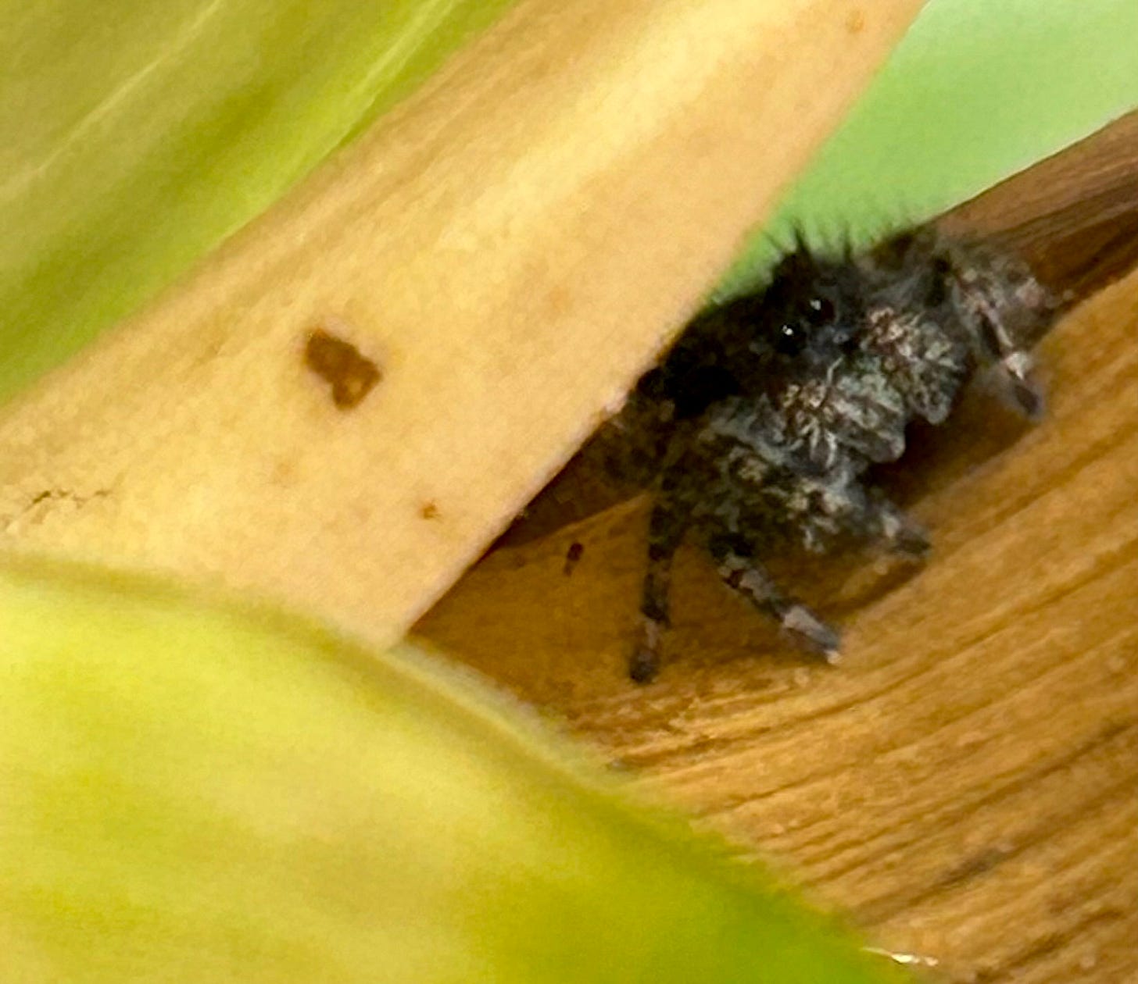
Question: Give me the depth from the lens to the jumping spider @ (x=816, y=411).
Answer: I'd estimate 44 millimetres.

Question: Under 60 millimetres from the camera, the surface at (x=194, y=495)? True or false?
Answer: True

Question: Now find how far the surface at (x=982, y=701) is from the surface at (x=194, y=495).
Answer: About 15 millimetres, straight-line.

